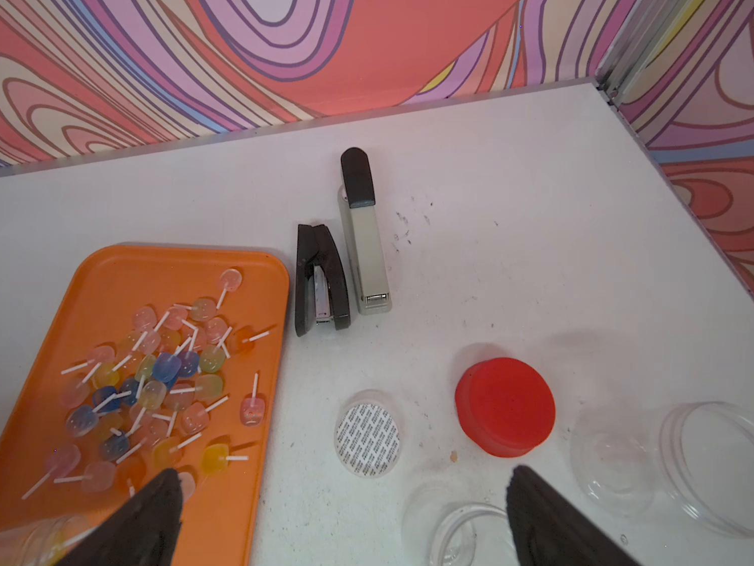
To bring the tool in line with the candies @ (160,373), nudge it left.
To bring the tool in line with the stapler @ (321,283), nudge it left.
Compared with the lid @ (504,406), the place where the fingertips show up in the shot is lower.
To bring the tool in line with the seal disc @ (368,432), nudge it right.
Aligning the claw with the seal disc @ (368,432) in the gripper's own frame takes 0.6 inches to the right and 5.3 inches down.
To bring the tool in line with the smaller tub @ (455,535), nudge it right.
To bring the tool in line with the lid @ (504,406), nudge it right.
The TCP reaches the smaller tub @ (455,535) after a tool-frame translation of 3.1 inches to the right, 6.9 inches down and 3.5 inches forward.
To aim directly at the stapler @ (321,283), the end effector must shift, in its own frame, down.
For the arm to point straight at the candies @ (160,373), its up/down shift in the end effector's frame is 4.0 inches down.
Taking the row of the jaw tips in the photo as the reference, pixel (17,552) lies below it.
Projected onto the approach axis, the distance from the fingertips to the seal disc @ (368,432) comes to 5.6 inches.
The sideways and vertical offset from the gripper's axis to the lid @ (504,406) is 4.7 inches to the right and 3.9 inches down.
